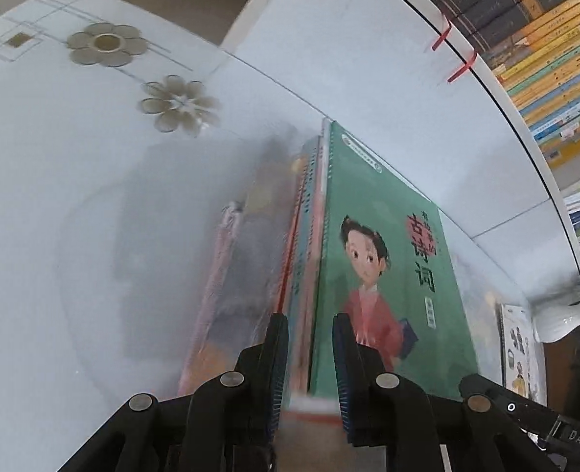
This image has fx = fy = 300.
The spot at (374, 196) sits 24.5cm from the camera.
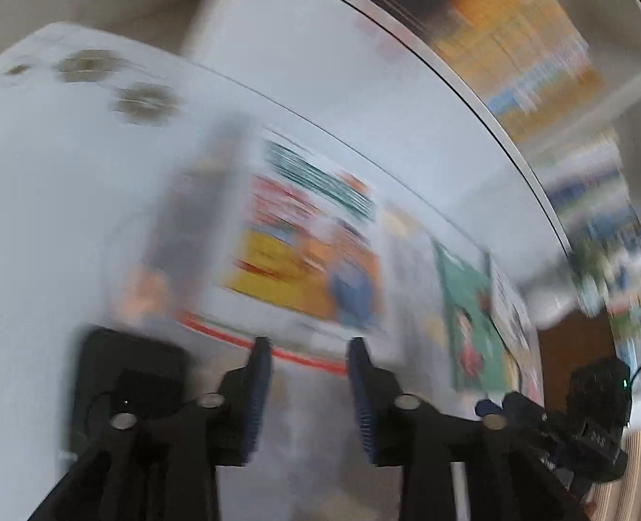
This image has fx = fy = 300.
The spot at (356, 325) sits 25.7cm from the camera.
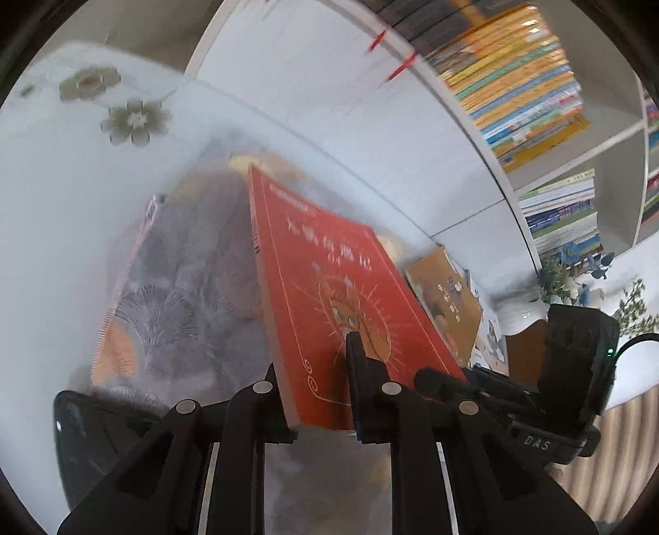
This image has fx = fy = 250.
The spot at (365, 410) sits 7.5cm from the camera.
